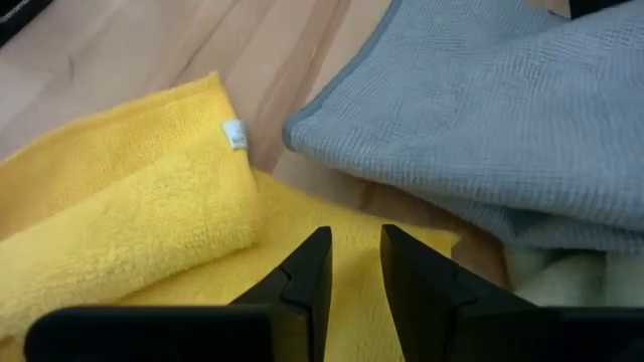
Tell me which of the spot at pixel (x=324, y=292) and the spot at pixel (x=328, y=170) sits nearer to the lens. Return JSON.
Answer:
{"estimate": "spot at pixel (x=324, y=292)"}
What's the range from the camera to the spot at pixel (x=327, y=246), in centimetres? Return JSON.
Answer:
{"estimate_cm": 8.7}
Relative to the camera, is the spot at pixel (x=152, y=57) nearer than the spot at pixel (x=169, y=177)? Return JSON.
Answer:
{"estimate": false}
Tell me the distance between the spot at pixel (x=597, y=281) and the spot at pixel (x=169, y=177). Answer in centimetres. Return JSON.
Answer:
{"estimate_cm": 15.6}
From where this photo was taken, how far away is the spot at pixel (x=597, y=281), in centimetres? Return JSON.
Answer:
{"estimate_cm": 10.7}
How far is the spot at pixel (x=328, y=170) from the spot at pixel (x=327, y=246), in centimetres? Return JSON.
Answer:
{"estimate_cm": 7.0}
Is the spot at pixel (x=603, y=293) less than 24 centimetres from the camera? Return JSON.
Answer:
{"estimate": true}
